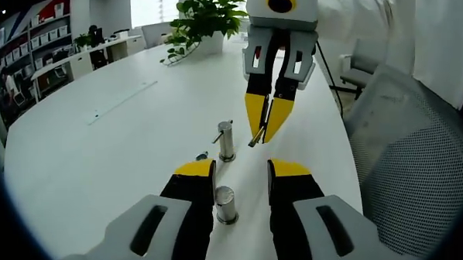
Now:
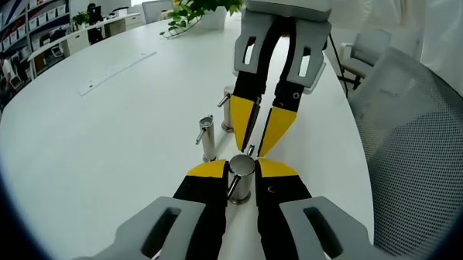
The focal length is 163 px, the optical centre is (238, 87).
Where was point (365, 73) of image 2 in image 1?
[366, 82]
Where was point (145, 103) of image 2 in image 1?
[150, 133]
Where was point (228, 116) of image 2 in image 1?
[224, 146]
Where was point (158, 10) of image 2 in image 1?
[158, 34]
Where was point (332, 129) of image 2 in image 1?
[324, 150]
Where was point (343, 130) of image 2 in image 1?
[335, 150]
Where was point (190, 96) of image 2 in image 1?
[191, 126]
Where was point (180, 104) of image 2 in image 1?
[182, 134]
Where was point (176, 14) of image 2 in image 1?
[174, 40]
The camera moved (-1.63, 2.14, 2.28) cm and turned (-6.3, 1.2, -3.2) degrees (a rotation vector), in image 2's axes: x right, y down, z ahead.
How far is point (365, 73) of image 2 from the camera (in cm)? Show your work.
Match in image 1: (366, 82)
Lens distortion: too large to triangulate
Estimated depth ≈ 116.3 cm
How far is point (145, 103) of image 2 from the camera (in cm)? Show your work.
Match in image 1: (150, 133)
Lens distortion: too large to triangulate
Estimated depth ≈ 26.3 cm
